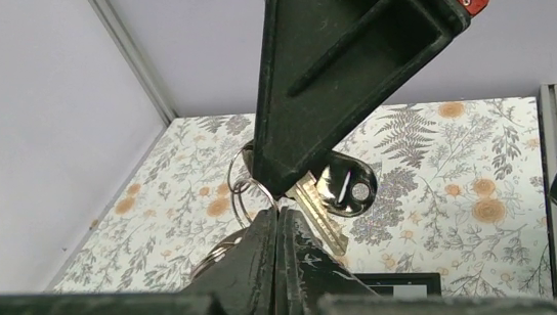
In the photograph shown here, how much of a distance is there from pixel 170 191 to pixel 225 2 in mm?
344

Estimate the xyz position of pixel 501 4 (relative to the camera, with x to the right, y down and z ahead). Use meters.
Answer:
(0.316, -0.217, 0.615)

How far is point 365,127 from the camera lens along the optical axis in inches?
29.28

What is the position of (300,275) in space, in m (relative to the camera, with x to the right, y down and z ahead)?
(0.004, 0.024, 0.087)

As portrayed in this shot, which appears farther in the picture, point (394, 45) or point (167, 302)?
point (394, 45)

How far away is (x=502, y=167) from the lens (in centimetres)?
58.8

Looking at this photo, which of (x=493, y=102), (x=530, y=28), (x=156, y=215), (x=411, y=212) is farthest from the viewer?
(x=156, y=215)

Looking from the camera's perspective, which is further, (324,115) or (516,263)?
(516,263)

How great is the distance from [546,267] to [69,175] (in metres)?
0.734

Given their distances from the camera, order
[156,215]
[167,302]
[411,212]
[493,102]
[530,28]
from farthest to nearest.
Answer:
[156,215] > [493,102] > [530,28] > [411,212] > [167,302]

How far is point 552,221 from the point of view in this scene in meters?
0.504

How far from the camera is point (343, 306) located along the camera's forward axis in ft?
0.107

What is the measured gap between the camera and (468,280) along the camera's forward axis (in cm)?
48.7

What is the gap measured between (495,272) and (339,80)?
16.98 inches

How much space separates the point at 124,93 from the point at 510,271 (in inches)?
29.52

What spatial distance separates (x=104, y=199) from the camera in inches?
33.50

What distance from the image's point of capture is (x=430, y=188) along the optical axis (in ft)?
1.975

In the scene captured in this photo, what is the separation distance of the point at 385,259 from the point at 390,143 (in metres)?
0.216

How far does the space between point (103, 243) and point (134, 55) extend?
1.245 ft

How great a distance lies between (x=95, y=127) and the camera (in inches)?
32.79

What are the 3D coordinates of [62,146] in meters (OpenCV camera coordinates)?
(-0.372, -0.018, 0.768)

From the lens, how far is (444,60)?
70.2 cm

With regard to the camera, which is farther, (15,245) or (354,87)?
(15,245)
